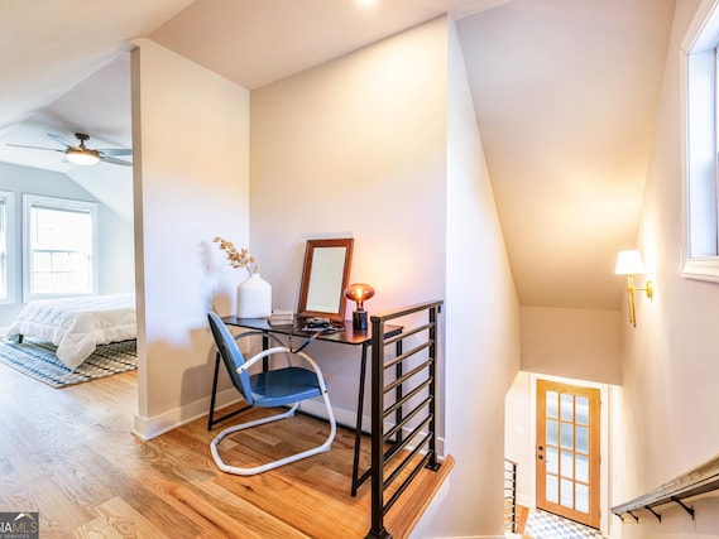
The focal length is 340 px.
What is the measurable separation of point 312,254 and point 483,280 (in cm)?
137

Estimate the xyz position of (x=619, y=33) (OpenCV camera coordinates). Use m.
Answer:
(1.44, -1.31, 1.86)

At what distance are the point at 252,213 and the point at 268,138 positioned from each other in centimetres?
63

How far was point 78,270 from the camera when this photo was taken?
6.00 meters

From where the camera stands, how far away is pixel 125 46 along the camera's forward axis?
2.16 m

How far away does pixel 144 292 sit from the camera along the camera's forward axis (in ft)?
7.15

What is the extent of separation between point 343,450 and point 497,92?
2541 mm

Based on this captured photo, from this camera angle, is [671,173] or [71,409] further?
[71,409]

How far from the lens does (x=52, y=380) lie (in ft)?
10.7

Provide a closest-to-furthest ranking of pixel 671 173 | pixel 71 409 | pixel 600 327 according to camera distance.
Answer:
pixel 671 173
pixel 71 409
pixel 600 327

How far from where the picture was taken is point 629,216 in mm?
2751

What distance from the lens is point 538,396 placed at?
5240mm

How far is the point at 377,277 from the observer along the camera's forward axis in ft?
7.34

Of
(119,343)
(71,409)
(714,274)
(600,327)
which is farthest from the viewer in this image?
(119,343)

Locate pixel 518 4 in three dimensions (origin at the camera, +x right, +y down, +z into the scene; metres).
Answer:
(0.90, -1.49, 1.90)

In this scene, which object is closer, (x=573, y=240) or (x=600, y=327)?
(x=573, y=240)

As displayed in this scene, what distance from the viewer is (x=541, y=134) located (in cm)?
240

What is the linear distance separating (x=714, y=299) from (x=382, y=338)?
127 centimetres

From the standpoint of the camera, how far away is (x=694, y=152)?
149 cm

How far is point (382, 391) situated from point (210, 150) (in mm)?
2202

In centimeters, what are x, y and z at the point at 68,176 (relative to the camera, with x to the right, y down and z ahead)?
(-496, -159, 582)

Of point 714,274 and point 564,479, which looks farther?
point 564,479

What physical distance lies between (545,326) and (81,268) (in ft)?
24.6
